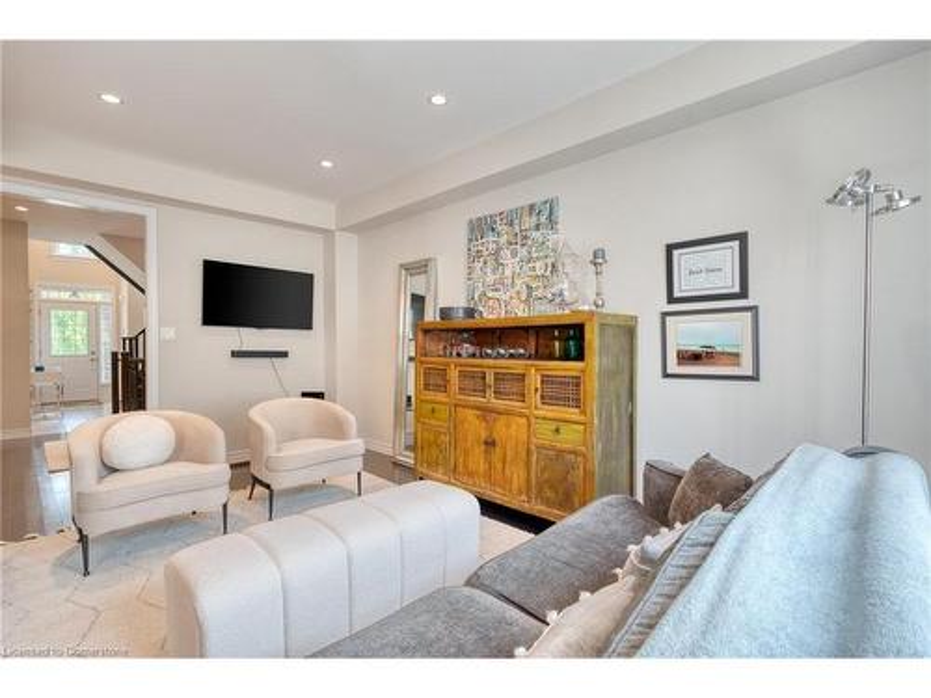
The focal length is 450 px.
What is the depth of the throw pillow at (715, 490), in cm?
155.5
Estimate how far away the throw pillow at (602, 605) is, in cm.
78.2
